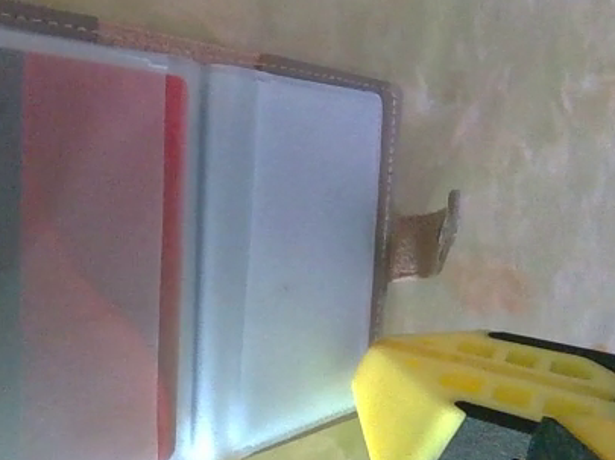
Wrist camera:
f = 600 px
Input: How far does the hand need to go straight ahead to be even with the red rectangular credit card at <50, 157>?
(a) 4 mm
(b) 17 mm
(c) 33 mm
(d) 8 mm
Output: c
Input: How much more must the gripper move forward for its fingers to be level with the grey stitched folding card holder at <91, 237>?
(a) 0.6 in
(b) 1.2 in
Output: b
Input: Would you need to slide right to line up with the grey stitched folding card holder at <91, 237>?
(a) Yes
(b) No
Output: b
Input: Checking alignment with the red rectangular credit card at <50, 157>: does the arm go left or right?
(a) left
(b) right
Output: a
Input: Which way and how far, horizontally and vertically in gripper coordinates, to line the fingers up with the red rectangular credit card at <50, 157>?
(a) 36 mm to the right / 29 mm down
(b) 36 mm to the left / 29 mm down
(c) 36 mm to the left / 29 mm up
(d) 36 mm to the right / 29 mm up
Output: c
